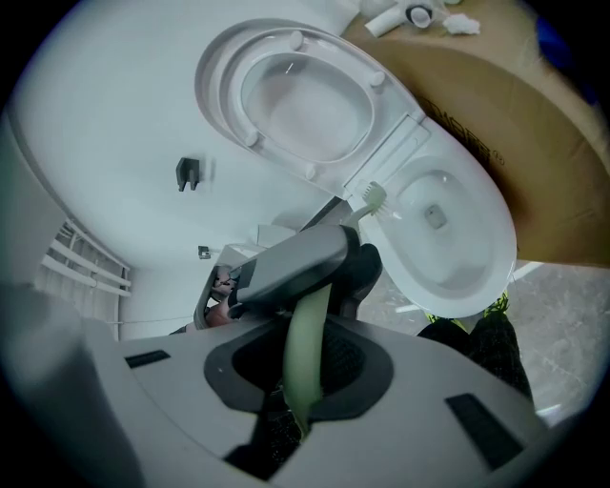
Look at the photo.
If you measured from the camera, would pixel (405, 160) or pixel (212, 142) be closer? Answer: Pixel (405, 160) sits closer.
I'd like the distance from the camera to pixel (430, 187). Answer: 40.1 cm or so.
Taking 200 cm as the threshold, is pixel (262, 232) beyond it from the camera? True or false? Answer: false
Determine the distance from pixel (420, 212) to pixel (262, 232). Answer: About 98.2 cm.
